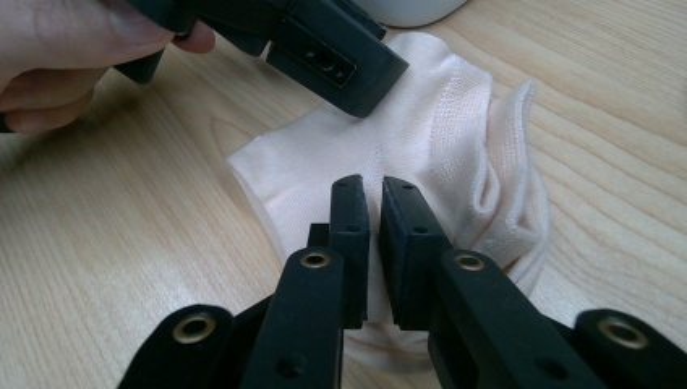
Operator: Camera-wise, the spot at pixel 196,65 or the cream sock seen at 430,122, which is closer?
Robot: The cream sock seen at 430,122, I think.
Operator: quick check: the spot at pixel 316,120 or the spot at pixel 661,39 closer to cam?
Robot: Should be the spot at pixel 316,120.
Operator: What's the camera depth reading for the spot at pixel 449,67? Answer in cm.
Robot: Roughly 10.9 centimeters from the viewpoint.
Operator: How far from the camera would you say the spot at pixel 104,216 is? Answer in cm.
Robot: 13.6 centimeters or so.
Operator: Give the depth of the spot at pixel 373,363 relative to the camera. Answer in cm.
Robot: It's 9.0 centimeters away.
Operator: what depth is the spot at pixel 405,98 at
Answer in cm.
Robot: Approximately 10.8 centimeters.
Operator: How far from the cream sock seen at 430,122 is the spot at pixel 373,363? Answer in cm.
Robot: Around 7.0 centimeters, point to point.
